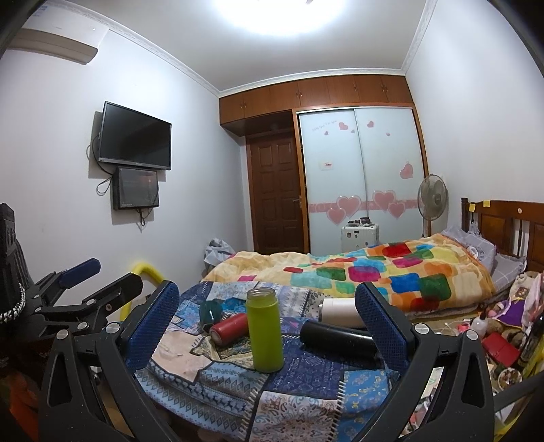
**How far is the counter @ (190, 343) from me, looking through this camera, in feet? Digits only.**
1.5

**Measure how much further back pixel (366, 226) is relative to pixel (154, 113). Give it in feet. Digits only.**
1.3

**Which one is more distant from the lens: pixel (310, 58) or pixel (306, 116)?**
pixel (306, 116)

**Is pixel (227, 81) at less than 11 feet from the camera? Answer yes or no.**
Yes

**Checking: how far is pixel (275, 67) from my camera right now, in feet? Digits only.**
6.5

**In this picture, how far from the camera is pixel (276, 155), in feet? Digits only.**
10.0

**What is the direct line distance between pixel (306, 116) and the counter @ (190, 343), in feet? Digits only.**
8.3

